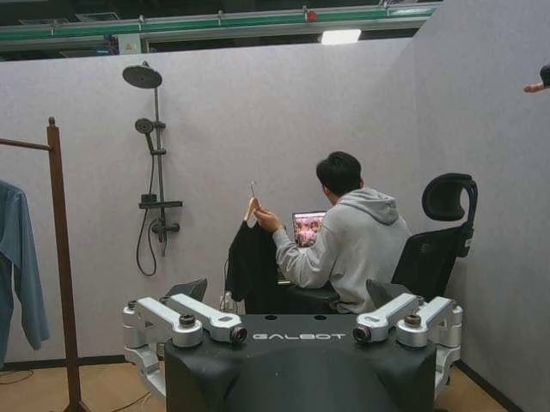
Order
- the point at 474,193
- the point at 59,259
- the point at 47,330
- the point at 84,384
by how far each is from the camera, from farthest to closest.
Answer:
1. the point at 84,384
2. the point at 59,259
3. the point at 47,330
4. the point at 474,193

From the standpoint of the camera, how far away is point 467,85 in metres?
1.743

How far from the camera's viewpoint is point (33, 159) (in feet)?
7.663

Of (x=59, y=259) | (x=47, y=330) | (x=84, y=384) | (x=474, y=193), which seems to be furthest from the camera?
(x=84, y=384)

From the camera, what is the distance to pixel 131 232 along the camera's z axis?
7.685 feet

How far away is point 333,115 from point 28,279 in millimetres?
1950

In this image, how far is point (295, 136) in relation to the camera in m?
2.338

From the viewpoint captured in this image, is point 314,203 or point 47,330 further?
point 314,203

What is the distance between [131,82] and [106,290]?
55.50 inches

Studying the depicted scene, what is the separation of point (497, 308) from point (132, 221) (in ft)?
7.278

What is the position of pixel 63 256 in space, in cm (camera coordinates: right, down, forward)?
(-97.8, 22.7, 157.1)

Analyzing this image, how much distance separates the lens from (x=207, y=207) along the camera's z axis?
2.343m

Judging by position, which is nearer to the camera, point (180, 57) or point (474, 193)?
point (474, 193)

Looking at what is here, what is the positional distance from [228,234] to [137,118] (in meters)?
1.024

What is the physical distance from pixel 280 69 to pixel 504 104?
1379 millimetres

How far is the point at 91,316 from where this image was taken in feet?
7.706

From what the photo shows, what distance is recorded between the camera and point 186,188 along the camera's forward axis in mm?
2341

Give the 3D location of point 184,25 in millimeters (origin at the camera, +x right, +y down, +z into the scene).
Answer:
(-771, -1621, 2963)

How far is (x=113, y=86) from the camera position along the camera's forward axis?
2.330 meters

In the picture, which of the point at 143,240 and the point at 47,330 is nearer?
the point at 47,330

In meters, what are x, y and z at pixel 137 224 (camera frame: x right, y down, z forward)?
(-0.929, 0.114, 2.342)

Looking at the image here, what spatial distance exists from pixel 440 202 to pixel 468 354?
1287 mm

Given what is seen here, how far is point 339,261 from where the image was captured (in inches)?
50.76
